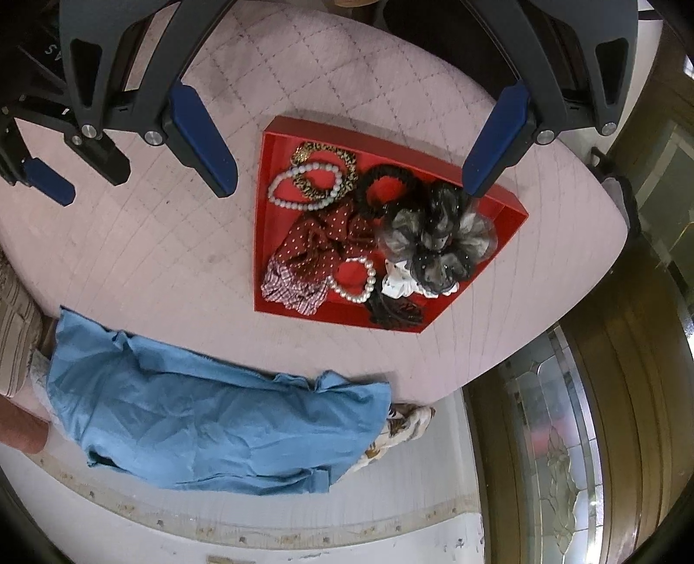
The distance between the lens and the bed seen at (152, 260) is 29 centimetres.
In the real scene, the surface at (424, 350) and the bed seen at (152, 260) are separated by 51 centimetres, point to point.
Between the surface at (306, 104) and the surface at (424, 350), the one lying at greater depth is the surface at (424, 350).
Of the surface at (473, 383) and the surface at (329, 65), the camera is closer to the surface at (329, 65).
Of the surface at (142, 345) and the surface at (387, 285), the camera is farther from the surface at (142, 345).
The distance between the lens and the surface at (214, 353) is 50 centimetres.
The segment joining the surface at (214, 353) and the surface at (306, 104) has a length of 52 centimetres.
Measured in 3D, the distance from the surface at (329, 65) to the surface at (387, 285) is 21 centimetres.
